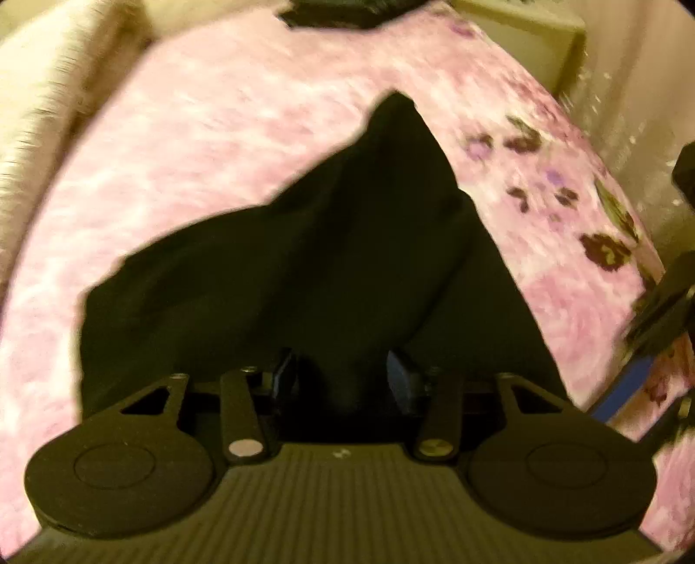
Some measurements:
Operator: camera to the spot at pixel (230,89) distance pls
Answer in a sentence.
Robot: It's about 15.1 in away.
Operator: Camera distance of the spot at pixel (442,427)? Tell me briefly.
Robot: Somewhere near 2.6 in.
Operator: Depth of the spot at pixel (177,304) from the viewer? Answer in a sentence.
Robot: It's about 7.8 in away.
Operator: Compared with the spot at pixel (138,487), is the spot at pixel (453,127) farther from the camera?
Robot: Yep
